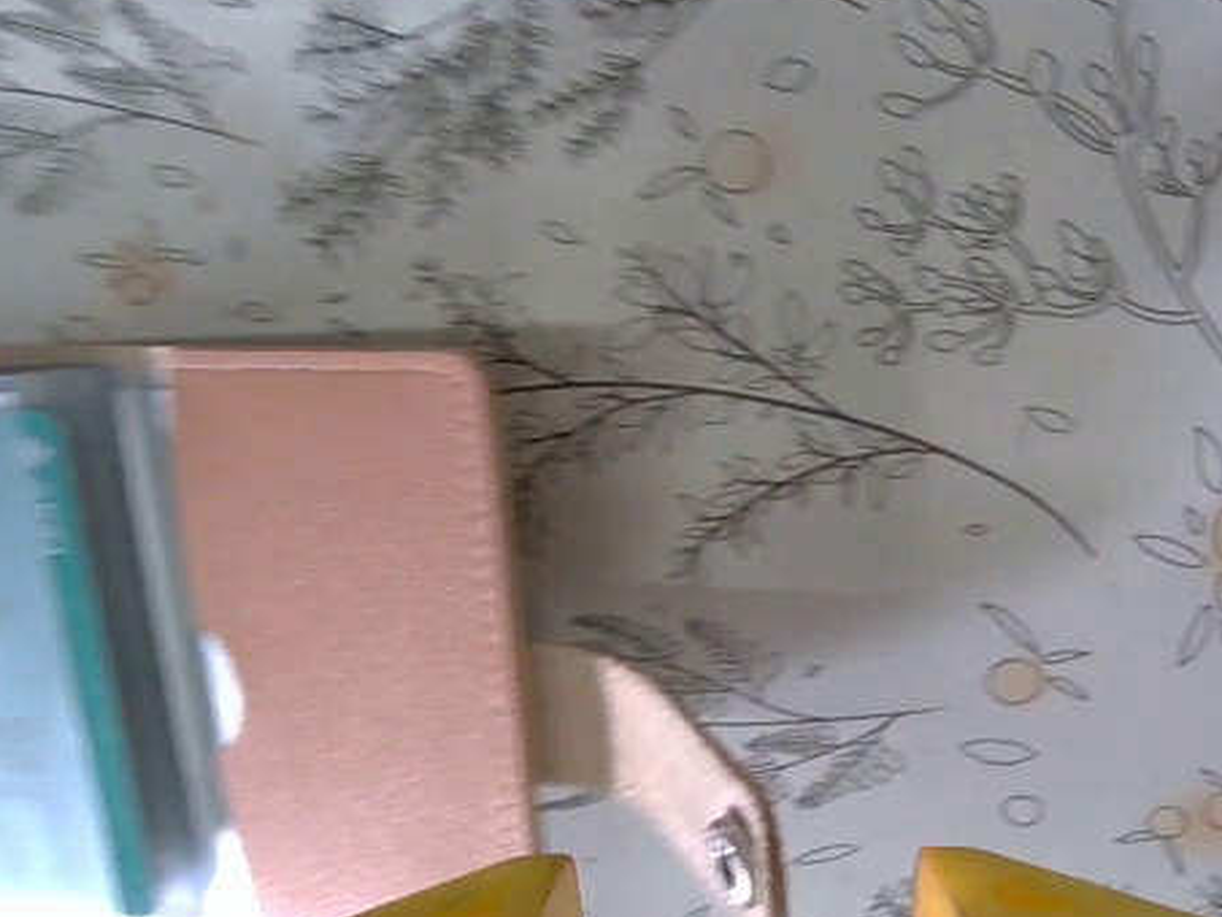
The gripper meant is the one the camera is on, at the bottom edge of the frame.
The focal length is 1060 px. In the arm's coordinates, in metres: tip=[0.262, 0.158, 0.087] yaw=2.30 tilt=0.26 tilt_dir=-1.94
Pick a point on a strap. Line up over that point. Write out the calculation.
Strap: pixel (677, 785)
Going straight down, the gripper lands at: (799, 622)
Error right in the image: about -0.018 m
Error up in the image: about -0.022 m
Image right, in the arm's axes = (cos(yaw), sin(yaw)) = (cos(2.30), sin(2.30)) = (-0.666, 0.746)
Image up, in the arm's axes = (-sin(yaw), cos(yaw)) = (-0.746, -0.666)
Move = error right * image right + error up * image up = -0.018 * (-0.666, 0.746) + (-0.022) * (-0.746, -0.666) = (0.028, 0.001) m
Goal = tip + move = (0.262, 0.158) + (0.028, 0.001) = (0.290, 0.159) m
Length of the move = sqrt(0.028^2 + 0.001^2) = 0.028 m
Already lined up (within 0.02 m)? 0.028 >= 0.02, so no
